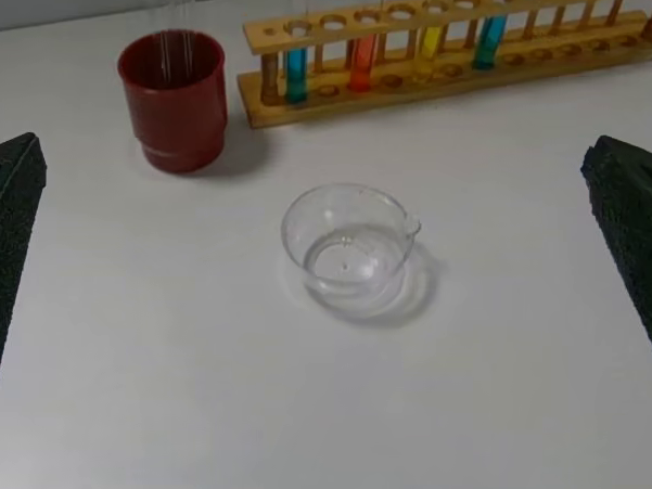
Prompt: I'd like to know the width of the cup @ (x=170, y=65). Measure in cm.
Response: about 7.7 cm

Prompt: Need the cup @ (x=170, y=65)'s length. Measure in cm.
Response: about 11.1 cm

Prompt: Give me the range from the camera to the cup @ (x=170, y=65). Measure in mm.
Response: about 565 mm

